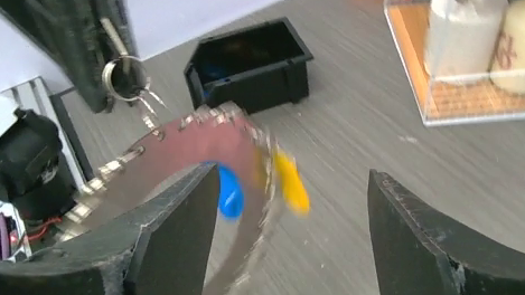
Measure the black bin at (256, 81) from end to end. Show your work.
True size ~ 19.2 cm
Edges: (188, 86), (312, 54)
Size in the image = sqrt((312 - 188)**2 + (86 - 54)**2) = 128 px
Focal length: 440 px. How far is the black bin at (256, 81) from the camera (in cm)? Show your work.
Distance = focal length * true size / size in the image = 440 * 19.2 / 128 = 66.0 cm
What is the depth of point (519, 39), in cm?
55.1
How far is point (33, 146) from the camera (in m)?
0.47
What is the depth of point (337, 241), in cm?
49.1
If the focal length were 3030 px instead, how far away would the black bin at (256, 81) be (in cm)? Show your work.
Distance = focal length * true size / size in the image = 3030 * 19.2 / 128 = 454.5 cm
